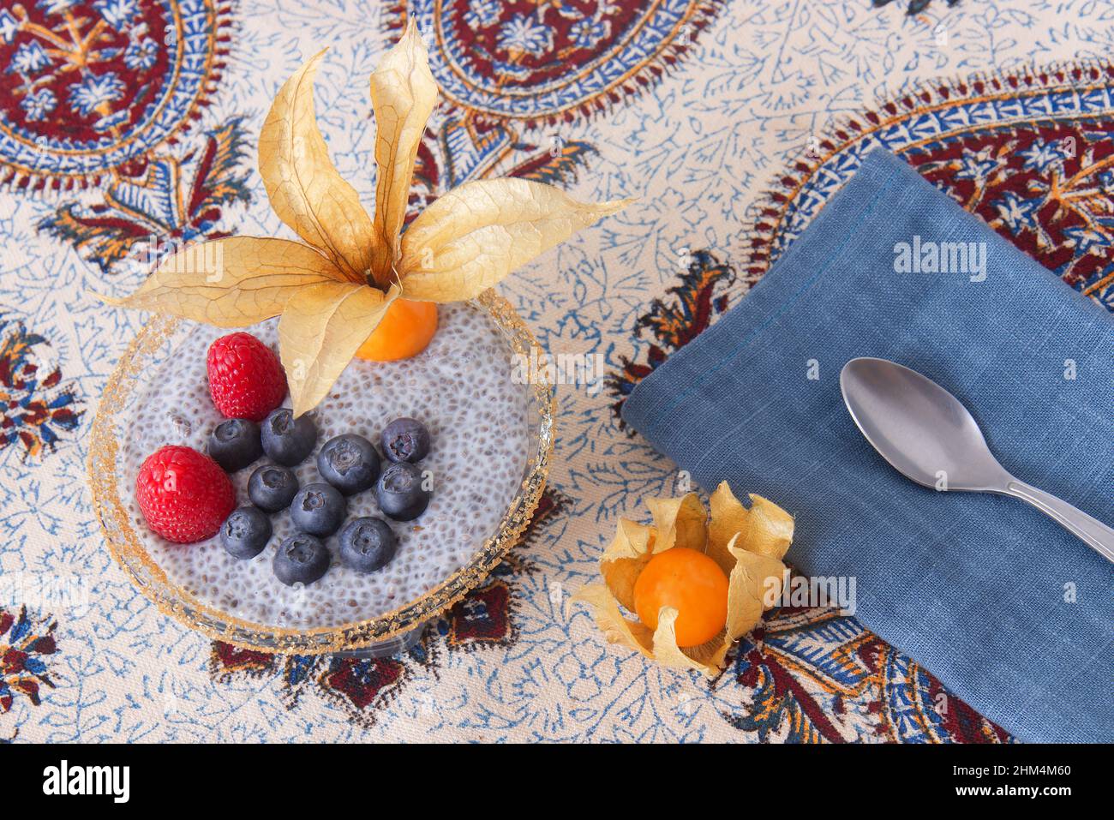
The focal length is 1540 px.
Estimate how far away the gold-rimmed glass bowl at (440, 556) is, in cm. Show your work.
Edge pixels: (88, 466), (549, 466)
Real span ≈ 10.2 cm
Apparent span = 549 - 88 = 461 px
Depth = focal length * real span / apparent span = 1540 * 10.2 / 461 = 34.1 cm
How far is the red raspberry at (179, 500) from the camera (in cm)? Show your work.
Edge pixels: (135, 494), (235, 494)
Real span ≈ 2.2 cm
Apparent span = 235 - 135 = 100 px
Depth = focal length * real span / apparent span = 1540 * 2.2 / 100 = 33.9 cm
